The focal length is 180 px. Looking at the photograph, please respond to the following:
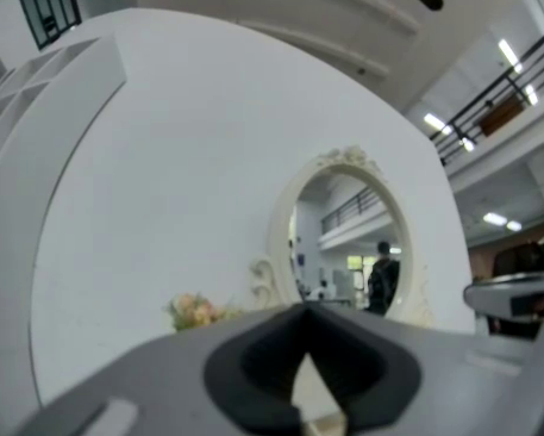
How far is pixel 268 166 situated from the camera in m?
0.565

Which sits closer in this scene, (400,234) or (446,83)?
(400,234)

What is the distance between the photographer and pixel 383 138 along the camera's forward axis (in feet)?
2.476

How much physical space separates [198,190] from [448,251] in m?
1.060

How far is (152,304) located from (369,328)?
0.495 metres

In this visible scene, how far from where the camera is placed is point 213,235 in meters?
0.468

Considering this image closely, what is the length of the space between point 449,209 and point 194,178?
3.982ft

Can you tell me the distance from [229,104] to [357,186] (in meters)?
0.593

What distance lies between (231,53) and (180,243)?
1021 millimetres

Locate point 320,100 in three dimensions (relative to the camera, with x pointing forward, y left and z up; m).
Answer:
(0.753, -0.219, 0.571)

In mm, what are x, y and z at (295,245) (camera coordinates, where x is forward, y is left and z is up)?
(497, -65, -79)

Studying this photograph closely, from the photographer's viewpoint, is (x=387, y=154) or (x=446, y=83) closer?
(x=387, y=154)

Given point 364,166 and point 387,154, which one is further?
point 387,154

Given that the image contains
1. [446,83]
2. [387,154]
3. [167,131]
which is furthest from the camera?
[446,83]

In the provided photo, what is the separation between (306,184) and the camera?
0.528m

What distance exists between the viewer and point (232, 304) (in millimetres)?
414

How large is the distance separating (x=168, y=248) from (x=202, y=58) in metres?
0.938

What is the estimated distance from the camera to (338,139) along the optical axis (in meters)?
0.672

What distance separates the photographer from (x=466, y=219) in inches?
111.65

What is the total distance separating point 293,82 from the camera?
76.5cm

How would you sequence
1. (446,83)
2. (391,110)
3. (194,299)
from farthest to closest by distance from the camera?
1. (446,83)
2. (391,110)
3. (194,299)

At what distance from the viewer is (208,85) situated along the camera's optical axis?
663mm

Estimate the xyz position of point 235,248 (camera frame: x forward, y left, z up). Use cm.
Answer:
(46.5, 9.6, -7.8)
